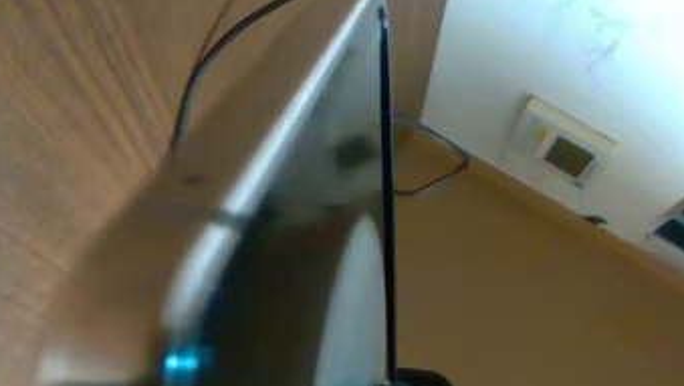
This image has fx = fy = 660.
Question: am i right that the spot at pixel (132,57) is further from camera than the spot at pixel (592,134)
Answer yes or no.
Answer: No

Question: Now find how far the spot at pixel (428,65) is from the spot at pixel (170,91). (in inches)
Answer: 23.1 inches

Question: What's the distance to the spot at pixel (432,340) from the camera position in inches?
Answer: 36.5 inches

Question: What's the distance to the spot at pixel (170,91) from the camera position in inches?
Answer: 14.2 inches

